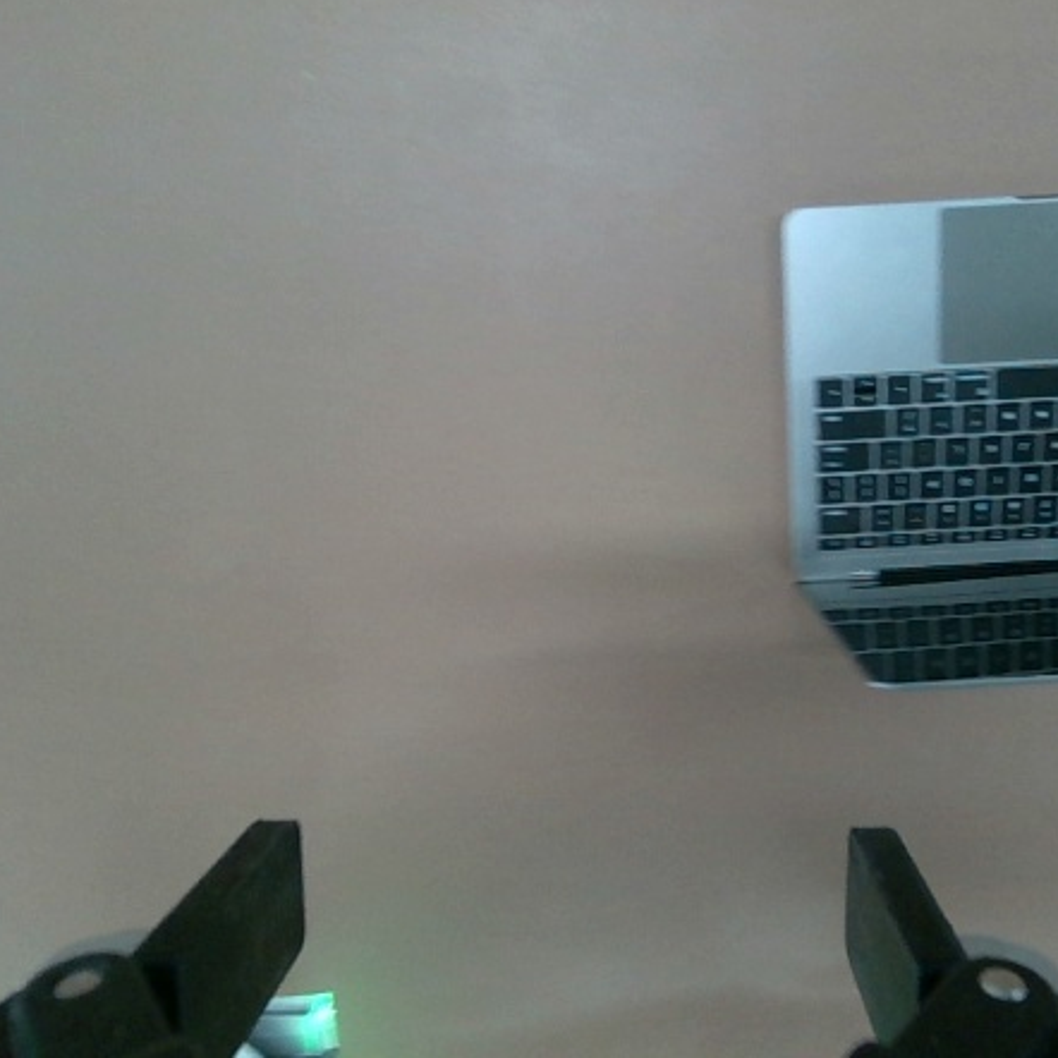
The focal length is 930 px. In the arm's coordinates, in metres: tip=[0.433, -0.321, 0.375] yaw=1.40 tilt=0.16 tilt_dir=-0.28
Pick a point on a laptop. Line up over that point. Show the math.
Laptop: at (1056, 398)
Where the gripper would land: (629, 441)
Error right in the picture ≈ 0.241 m
Error up in the picture ≈ 0.020 m
Picture right, in the arm's axes = (cos(yaw), sin(yaw)) = (cos(1.40), sin(1.40)) = (0.170, 0.985)
Picture up, in the arm's axes = (-sin(yaw), cos(yaw)) = (-0.985, 0.170)
Move = error right × picture right + error up × picture up = 0.241 × (0.170, 0.985) + 0.020 × (-0.985, 0.170) = (0.021, 0.241) m
Target = tip + move = (0.433, -0.321) + (0.021, 0.241) = (0.454, -0.080) m
Distance to move = √(0.021² + 0.241²) = 0.242 m
Lined up already (within 0.02 m)? 0.242 ≥ 0.02, so no
